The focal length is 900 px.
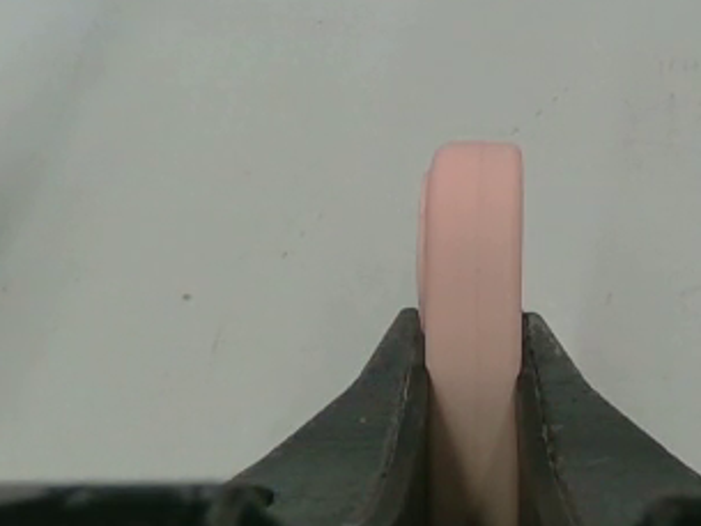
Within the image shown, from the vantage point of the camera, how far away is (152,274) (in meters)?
0.52

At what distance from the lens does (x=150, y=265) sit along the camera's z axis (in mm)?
522

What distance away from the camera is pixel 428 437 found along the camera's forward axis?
107 millimetres

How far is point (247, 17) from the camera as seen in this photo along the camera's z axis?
2.030 feet

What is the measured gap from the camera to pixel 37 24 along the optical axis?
2.116 feet

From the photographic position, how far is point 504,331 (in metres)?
0.11

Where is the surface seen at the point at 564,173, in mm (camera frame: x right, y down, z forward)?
(124, -52, 511)

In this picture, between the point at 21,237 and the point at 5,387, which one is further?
the point at 21,237

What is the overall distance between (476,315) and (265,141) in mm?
459

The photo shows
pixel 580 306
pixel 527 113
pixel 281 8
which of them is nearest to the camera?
pixel 580 306

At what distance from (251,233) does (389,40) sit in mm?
165

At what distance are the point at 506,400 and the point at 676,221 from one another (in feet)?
1.33

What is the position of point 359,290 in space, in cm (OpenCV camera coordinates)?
(0.6, 1.5, 49.1)

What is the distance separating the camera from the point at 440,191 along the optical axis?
113mm

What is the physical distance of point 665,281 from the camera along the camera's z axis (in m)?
0.46

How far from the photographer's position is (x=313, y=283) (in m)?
0.50

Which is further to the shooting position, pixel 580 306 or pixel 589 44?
pixel 589 44

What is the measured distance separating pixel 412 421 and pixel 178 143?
0.49 metres

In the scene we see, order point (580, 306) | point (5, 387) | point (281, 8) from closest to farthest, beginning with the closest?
point (580, 306) < point (5, 387) < point (281, 8)

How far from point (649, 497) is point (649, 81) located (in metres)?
0.51

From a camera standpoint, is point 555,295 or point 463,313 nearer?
point 463,313

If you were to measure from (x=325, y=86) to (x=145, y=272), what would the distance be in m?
0.16

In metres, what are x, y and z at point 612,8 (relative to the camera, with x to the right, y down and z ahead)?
(0.173, -0.170, 0.574)
